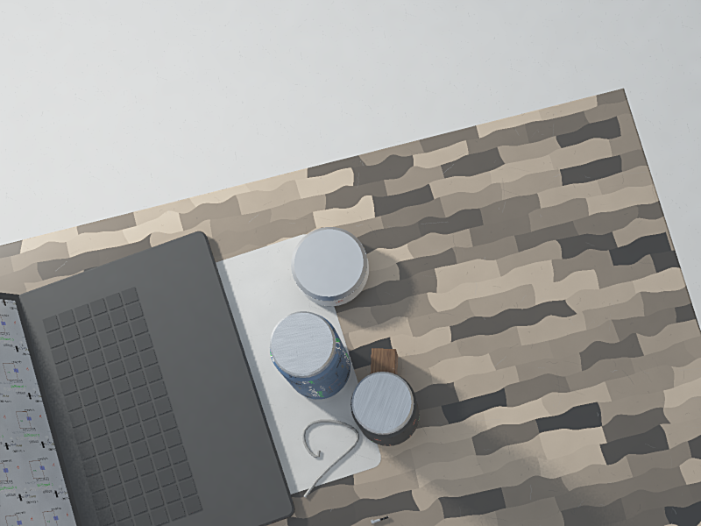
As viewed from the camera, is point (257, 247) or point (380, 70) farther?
point (380, 70)

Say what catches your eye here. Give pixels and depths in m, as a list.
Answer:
- laptop (133,401): 1.375 m

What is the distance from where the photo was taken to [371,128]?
235.9cm

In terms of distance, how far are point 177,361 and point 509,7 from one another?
128.3 centimetres

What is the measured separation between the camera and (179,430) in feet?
4.468

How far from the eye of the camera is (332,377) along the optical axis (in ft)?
4.199

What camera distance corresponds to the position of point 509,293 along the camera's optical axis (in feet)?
4.524

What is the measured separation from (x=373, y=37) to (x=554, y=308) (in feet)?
3.805

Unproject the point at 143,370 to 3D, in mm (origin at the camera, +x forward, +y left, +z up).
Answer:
(1382, 231, -120)

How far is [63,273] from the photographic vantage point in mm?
1433

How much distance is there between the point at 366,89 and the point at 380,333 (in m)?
1.081

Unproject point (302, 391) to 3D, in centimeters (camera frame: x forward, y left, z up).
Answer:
(131.8, 5.1, -13.7)

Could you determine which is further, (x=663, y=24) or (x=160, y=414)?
(x=663, y=24)

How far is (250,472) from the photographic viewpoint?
1343 mm

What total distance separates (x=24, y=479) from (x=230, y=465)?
0.711 feet

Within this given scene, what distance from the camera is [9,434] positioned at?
4.286 feet

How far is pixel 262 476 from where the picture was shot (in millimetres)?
1340
